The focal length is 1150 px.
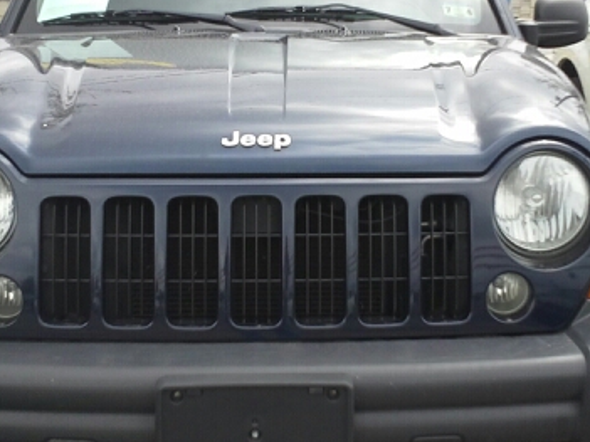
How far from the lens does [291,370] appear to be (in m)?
2.35

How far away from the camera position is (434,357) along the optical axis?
2404 mm

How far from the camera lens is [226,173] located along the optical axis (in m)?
2.46

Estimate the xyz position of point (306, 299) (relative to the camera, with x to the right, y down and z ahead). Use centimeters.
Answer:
(3, 17, 249)

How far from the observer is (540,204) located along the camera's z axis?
8.25 ft

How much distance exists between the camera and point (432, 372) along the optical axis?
2367 mm

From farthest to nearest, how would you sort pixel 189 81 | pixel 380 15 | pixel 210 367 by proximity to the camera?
pixel 380 15
pixel 189 81
pixel 210 367

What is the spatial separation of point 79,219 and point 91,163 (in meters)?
0.12

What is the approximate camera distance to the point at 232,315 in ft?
8.12

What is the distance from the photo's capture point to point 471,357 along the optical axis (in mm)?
2409

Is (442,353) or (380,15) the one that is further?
(380,15)

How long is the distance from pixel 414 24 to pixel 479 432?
5.20ft

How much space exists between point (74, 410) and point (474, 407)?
0.82 meters

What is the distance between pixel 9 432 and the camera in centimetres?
238

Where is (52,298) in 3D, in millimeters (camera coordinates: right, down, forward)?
(-520, 166, 2477)

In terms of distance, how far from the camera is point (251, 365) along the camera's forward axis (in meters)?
2.37

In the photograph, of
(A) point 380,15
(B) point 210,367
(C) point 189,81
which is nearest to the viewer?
(B) point 210,367

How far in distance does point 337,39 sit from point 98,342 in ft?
4.15

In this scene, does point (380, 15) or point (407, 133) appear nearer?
point (407, 133)

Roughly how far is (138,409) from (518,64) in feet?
4.61

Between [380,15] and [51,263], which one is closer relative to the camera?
[51,263]

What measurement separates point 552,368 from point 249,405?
2.08 feet

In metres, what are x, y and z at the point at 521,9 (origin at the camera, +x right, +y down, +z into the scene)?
(7.38, -6.89, 37.53)
